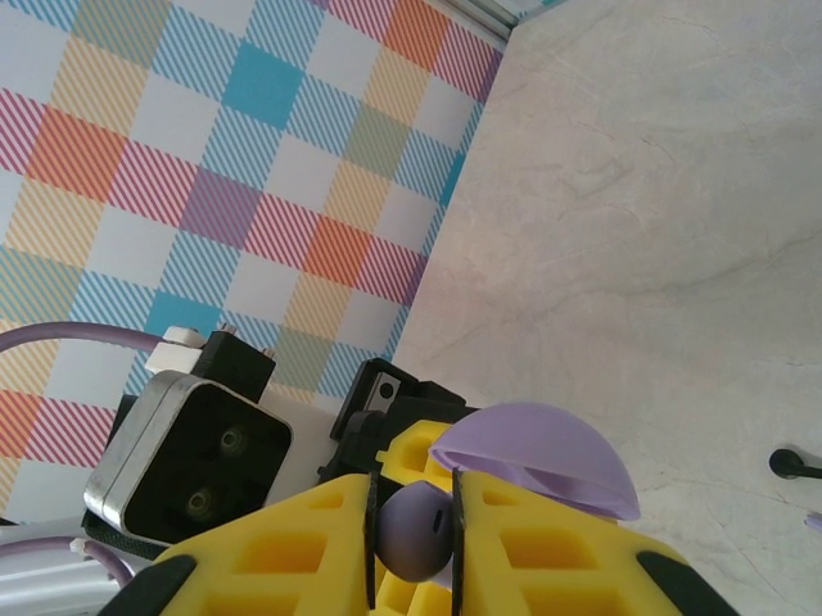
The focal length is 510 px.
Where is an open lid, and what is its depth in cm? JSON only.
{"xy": [540, 456], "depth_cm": 10.3}
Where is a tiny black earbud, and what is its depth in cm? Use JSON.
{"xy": [790, 462], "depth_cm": 28.3}
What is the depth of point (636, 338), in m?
0.403
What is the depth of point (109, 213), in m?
0.629
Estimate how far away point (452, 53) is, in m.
0.779
